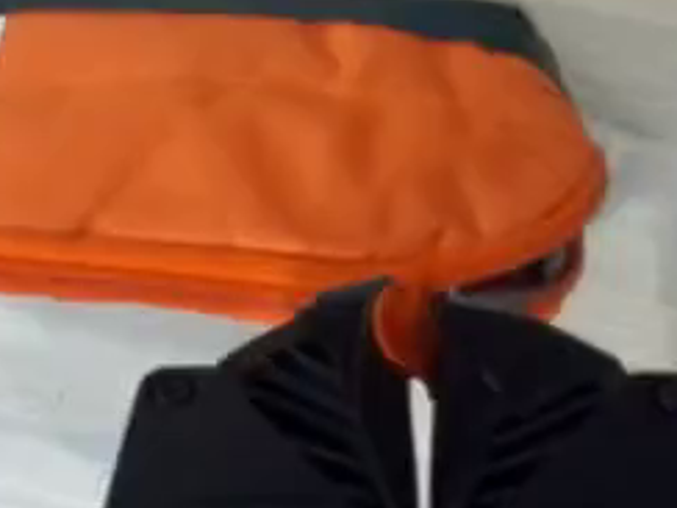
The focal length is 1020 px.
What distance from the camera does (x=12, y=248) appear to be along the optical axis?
238 mm

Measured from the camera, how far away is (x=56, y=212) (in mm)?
239

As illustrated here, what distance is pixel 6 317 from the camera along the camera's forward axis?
1.240 ft

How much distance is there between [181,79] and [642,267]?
160 millimetres

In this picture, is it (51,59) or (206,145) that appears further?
(51,59)

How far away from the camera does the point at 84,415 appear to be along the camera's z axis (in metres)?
0.40

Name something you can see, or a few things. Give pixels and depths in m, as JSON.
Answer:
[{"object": "bag", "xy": [159, 151], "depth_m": 0.239}]

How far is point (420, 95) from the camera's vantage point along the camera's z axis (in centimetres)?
24.4

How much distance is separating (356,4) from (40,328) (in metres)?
0.18

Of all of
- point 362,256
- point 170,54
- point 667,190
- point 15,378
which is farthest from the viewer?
point 15,378

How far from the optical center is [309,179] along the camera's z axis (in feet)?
0.77

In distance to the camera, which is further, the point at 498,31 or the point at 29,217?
the point at 498,31

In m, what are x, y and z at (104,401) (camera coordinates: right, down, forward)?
(-0.089, 0.056, 0.397)

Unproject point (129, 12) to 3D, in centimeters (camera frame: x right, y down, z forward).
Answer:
(-5.4, -6.3, 26.9)

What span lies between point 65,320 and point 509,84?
0.20 metres

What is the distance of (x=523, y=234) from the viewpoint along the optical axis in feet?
0.75

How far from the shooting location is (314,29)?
0.26 m

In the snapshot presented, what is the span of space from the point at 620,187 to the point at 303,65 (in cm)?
11.2
